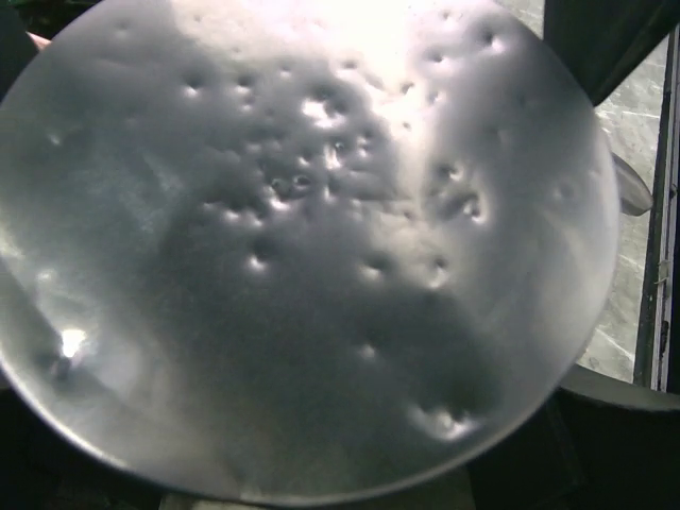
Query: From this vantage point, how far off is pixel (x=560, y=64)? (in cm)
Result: 6 cm
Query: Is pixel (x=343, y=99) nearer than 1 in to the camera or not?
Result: No
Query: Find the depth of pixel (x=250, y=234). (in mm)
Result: 56 mm
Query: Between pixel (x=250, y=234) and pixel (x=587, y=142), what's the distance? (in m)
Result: 0.05 m
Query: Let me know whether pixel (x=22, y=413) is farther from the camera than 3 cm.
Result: Yes
